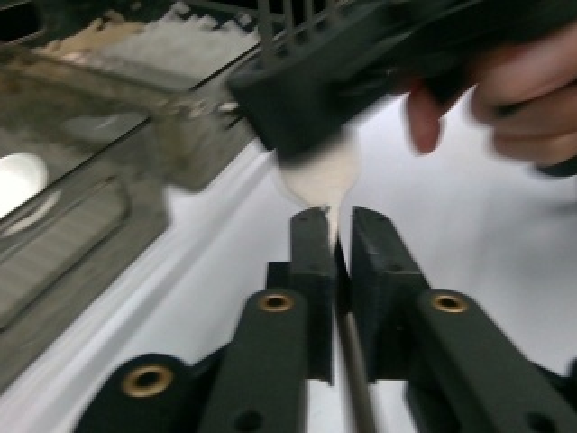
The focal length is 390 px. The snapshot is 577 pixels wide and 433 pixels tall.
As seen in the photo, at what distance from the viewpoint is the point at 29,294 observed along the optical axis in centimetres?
17.2

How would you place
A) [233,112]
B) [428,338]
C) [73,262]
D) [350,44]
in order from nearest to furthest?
1. [428,338]
2. [350,44]
3. [73,262]
4. [233,112]

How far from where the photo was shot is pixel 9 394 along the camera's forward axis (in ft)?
0.586

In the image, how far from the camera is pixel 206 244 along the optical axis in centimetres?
24.6

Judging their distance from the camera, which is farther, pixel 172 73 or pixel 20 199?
pixel 172 73

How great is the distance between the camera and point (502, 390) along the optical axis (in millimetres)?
50

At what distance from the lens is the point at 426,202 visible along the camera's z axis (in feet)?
0.924

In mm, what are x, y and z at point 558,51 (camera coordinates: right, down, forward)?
(76, -46, 106)

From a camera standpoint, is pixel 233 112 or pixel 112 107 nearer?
pixel 112 107

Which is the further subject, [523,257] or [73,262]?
[523,257]

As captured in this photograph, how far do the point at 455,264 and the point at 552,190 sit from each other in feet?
0.414

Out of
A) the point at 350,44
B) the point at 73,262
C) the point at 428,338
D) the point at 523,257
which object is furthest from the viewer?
the point at 523,257

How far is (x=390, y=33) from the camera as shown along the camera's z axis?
104mm

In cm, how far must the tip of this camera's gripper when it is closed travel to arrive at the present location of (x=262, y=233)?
14.4

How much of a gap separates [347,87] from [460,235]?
19.0 cm

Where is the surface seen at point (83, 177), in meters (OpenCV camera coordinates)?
(-0.091, -0.017, 0.177)

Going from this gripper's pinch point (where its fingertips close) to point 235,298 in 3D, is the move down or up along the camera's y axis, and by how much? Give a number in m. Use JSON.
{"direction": "down", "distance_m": 0.038}

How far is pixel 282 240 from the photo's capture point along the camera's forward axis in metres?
0.251

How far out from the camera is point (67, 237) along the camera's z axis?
0.594 feet

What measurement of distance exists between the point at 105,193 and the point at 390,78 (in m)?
0.148

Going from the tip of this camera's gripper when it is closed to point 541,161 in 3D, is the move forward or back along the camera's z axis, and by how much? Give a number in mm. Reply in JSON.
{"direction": "forward", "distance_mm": 41}

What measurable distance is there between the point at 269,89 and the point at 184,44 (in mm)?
331

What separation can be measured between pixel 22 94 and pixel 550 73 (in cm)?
28.6

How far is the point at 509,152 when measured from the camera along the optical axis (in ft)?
0.524

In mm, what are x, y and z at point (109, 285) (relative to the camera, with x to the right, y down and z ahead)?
(-99, 39, 220)

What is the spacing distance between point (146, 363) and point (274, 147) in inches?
2.52

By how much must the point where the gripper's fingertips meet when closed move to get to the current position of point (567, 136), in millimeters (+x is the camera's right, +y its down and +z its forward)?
(92, -38, 31)
